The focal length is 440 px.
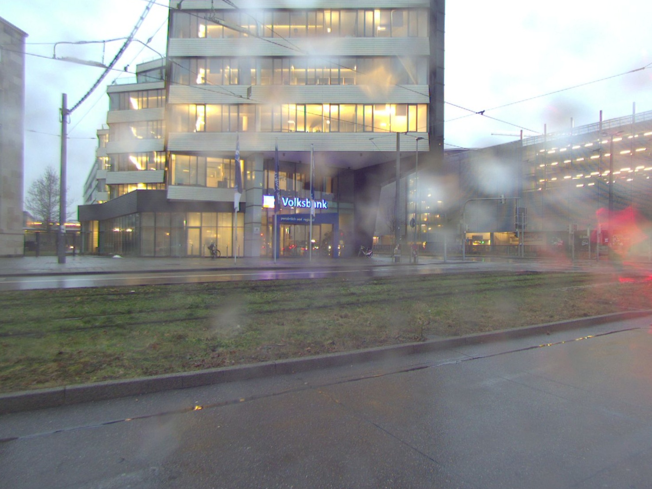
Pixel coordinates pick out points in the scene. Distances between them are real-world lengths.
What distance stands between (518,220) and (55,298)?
44229mm

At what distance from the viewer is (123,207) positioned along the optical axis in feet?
135

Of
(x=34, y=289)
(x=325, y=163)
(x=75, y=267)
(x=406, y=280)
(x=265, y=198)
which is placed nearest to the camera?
(x=34, y=289)

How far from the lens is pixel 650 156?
71.8 m

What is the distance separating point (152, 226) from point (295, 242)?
45.2 ft

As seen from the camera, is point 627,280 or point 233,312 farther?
point 627,280

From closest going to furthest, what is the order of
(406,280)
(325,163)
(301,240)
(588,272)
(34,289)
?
1. (34,289)
2. (406,280)
3. (588,272)
4. (325,163)
5. (301,240)

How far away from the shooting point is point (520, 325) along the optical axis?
7.73 meters

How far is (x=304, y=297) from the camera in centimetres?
1022

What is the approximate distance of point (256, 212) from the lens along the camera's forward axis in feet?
118

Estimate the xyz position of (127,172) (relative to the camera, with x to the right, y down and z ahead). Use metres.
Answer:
(-24.38, -8.48, 53.91)

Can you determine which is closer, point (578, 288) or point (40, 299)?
point (40, 299)

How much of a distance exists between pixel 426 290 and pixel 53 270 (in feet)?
46.1

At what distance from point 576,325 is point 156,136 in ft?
175

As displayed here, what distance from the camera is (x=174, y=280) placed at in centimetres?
1407

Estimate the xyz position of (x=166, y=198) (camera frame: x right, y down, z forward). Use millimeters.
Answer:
(-13707, -3783, 37702)

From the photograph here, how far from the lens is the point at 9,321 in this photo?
724cm

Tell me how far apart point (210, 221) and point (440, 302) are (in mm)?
31534

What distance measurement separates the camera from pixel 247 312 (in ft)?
26.8

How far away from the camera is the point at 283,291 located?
11.5 meters

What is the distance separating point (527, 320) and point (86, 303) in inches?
347

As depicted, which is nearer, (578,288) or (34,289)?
(34,289)

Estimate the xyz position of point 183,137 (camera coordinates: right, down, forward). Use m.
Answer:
(-11.44, -8.22, 35.11)
